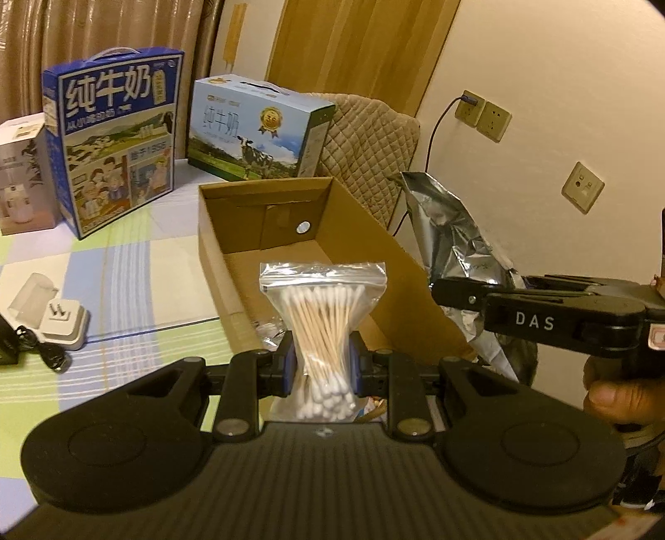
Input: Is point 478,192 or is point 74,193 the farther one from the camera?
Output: point 478,192
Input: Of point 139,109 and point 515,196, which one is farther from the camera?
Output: point 515,196
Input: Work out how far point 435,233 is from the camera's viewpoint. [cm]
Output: 19.2 centimeters
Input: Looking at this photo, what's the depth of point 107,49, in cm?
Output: 86.8 centimeters
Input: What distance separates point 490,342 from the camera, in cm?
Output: 16.6 centimeters
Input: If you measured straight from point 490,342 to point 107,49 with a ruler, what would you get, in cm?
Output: 162.6 centimeters
